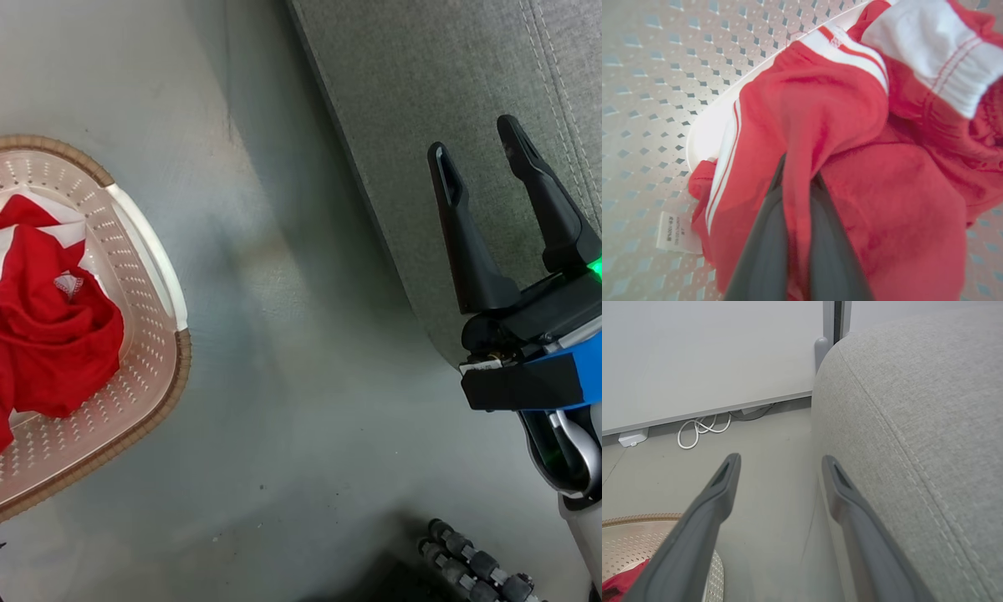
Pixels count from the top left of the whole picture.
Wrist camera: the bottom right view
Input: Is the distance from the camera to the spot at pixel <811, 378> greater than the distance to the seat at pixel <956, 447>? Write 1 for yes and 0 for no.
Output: 1
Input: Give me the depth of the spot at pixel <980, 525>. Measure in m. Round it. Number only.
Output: 0.11
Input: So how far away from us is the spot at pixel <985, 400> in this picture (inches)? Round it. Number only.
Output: 6
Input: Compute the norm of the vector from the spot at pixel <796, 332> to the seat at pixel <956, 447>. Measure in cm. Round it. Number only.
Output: 54
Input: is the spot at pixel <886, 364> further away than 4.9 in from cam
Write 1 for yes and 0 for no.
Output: 1
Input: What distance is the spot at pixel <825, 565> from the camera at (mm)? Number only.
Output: 406
